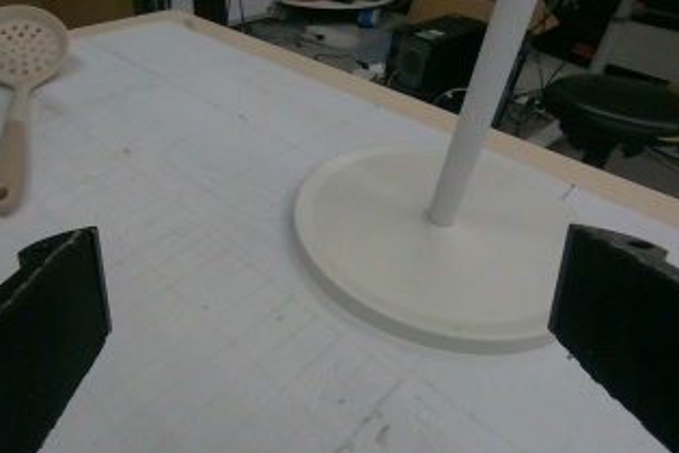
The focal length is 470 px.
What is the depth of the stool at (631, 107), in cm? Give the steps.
Real size ≈ 26.9 cm
Endpoints: (561, 129), (674, 95)
Size in pixels = sqrt((674 - 561)^2 + (129 - 95)^2) = 118 px
Depth = focal length * real size / size in pixels = 470 * 26.9 / 118 = 107.1 cm
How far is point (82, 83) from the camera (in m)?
0.516
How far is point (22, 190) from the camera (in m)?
0.357
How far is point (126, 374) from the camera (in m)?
0.238
